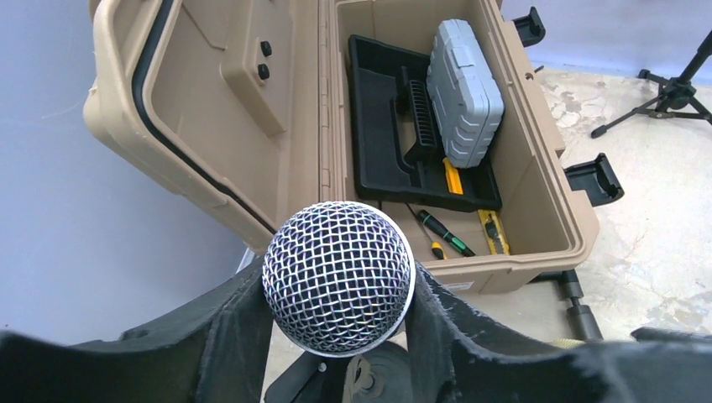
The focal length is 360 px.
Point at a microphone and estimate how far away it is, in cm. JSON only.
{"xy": [339, 262], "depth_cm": 11.1}
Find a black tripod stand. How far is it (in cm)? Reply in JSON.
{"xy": [676, 90], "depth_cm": 51.8}
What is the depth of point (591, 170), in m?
0.387
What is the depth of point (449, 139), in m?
0.501
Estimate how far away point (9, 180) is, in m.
0.260
